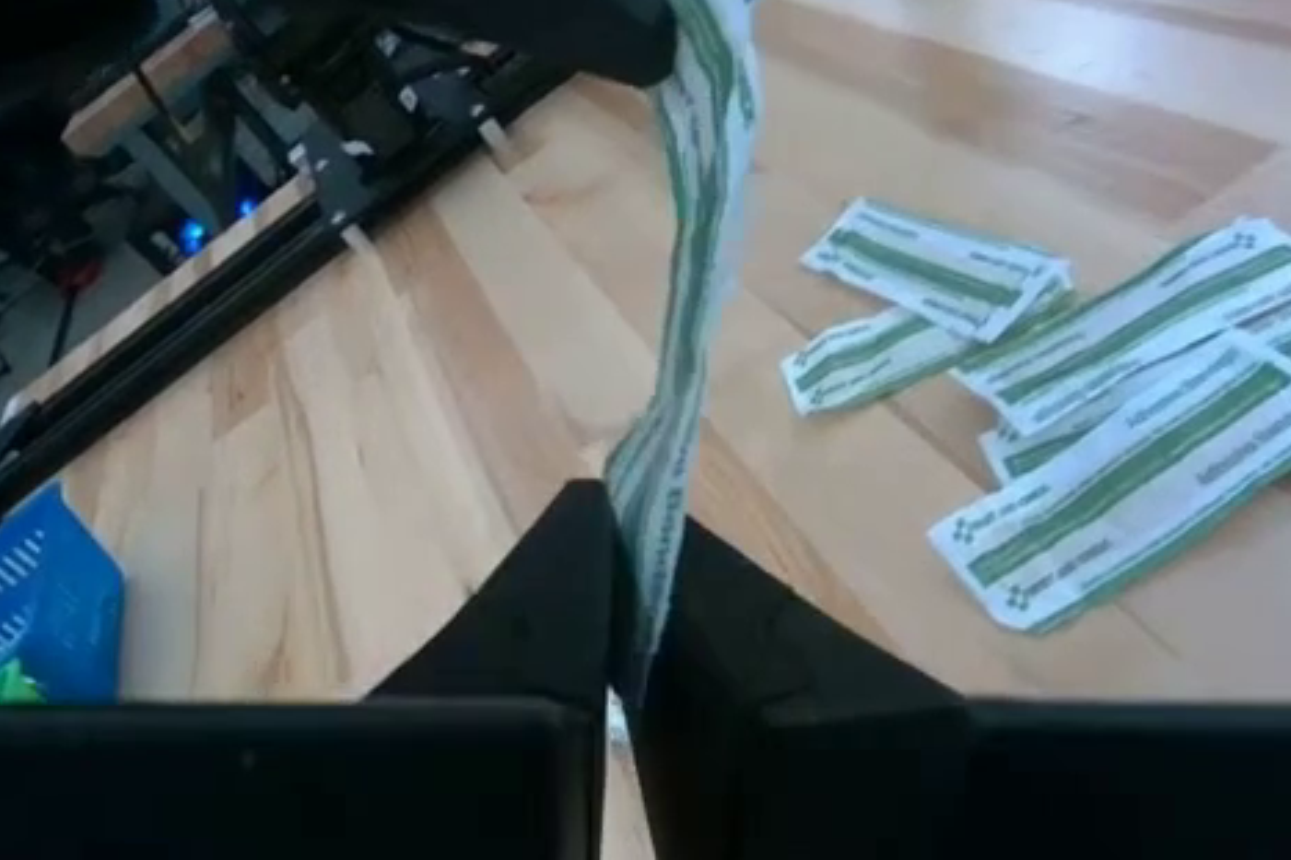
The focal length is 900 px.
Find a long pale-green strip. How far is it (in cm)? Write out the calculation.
Pixel: (1231, 405)
Edge pixels: (976, 579), (1282, 370)
Apparent span = sqrt((1282 - 976)^2 + (579 - 370)^2) = 371 px
True span: about 8.2 cm
Distance = focal length * true span / apparent span = 900 * 8.2 / 371 = 19.9 cm
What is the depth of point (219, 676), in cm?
35.5
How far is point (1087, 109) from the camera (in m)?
0.30
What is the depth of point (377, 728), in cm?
3.5
